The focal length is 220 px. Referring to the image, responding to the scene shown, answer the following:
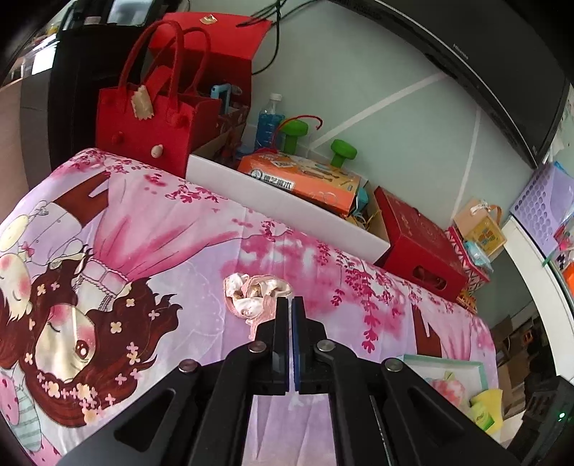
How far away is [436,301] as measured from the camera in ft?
1.318

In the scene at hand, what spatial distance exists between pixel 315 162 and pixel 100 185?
0.459 meters

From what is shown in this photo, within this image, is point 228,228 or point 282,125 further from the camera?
point 282,125

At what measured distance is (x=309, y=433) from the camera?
0.523ft

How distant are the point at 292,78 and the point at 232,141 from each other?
0.243 metres

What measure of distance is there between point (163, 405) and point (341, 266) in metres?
0.330

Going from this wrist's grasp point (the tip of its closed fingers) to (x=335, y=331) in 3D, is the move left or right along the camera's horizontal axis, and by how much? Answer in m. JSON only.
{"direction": "right", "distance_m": 0.063}

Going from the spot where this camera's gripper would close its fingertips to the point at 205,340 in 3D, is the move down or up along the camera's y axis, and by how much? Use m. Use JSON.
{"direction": "down", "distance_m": 0.056}

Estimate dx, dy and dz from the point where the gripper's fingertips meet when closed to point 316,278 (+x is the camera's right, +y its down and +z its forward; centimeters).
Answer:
(4.3, 1.1, 17.9)

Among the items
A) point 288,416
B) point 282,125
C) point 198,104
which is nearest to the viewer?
point 288,416

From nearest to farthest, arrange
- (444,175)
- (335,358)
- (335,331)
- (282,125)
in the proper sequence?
(335,358)
(335,331)
(282,125)
(444,175)

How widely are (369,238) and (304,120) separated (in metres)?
0.385

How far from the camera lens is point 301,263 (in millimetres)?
318

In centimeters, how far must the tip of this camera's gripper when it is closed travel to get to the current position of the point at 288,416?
13.5

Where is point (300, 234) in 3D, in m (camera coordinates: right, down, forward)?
(0.024, -0.020, 0.369)

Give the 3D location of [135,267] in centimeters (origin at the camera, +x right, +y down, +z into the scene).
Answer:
(-16.7, 2.3, 20.3)

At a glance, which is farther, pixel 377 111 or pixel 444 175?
pixel 444 175

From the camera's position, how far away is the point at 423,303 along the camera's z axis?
0.374 m

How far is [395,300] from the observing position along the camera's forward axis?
0.348m

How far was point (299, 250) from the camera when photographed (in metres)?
0.335

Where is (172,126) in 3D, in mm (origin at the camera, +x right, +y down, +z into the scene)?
(-190, -202, 294)

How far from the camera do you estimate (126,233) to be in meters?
0.222

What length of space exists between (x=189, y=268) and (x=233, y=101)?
1.604 feet

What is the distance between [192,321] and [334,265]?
0.232 metres

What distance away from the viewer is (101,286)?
169 mm

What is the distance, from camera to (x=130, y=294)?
7.17 inches

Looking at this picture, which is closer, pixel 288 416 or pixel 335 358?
pixel 335 358
